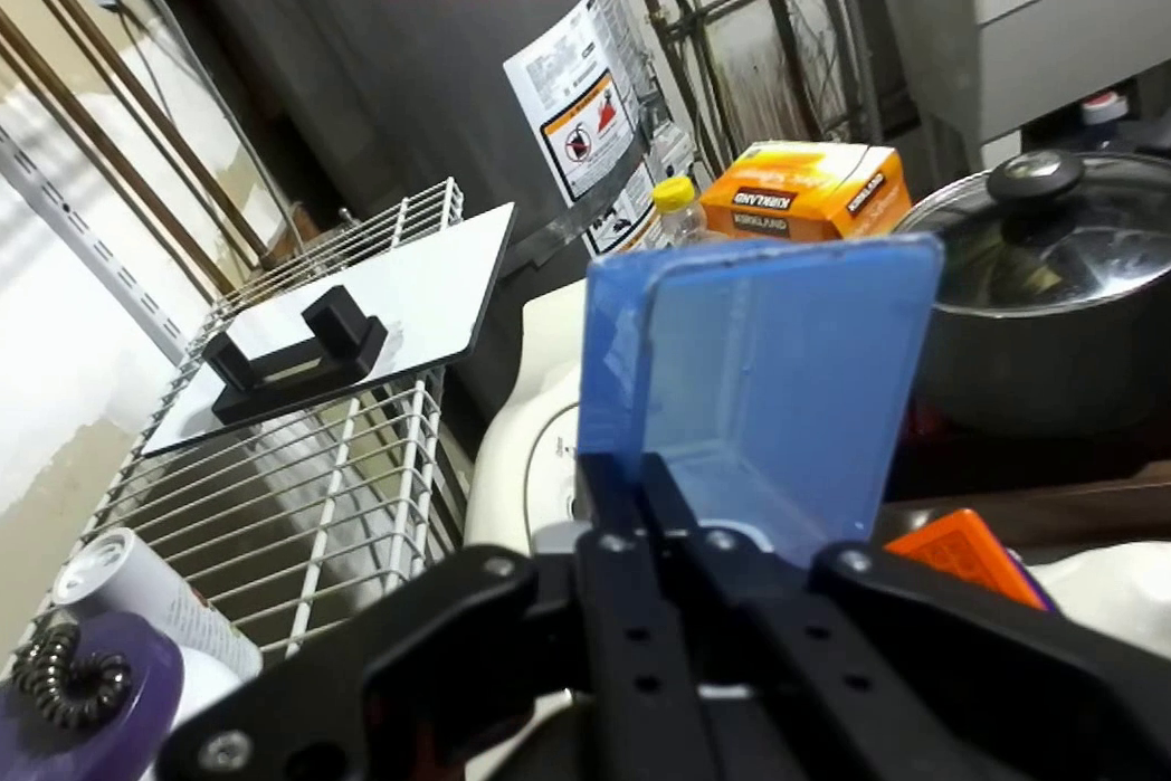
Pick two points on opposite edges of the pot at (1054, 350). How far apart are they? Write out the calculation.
Actual size ≈ 18.9 cm
Opposite edges: (1041, 151), (1041, 436)
Size in pixels = 436 - 151 = 285 px
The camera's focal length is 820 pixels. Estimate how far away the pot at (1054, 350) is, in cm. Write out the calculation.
Distance = focal length · actual size / size in pixels = 820 · 18.9 / 285 = 54.4 cm
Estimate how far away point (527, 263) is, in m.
1.160
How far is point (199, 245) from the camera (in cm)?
91.3
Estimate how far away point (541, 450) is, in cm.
71.5
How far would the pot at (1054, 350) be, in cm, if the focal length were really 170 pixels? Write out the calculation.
Distance = focal length · actual size / size in pixels = 170 · 18.9 / 285 = 11.3 cm
